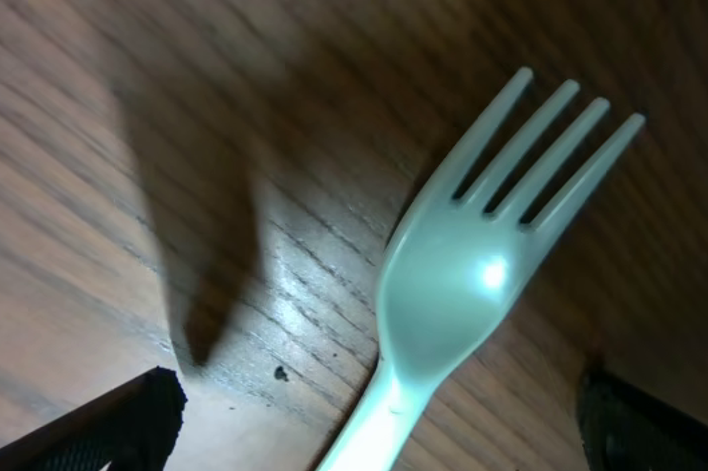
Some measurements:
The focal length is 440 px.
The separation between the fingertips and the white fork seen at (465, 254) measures 40 mm.
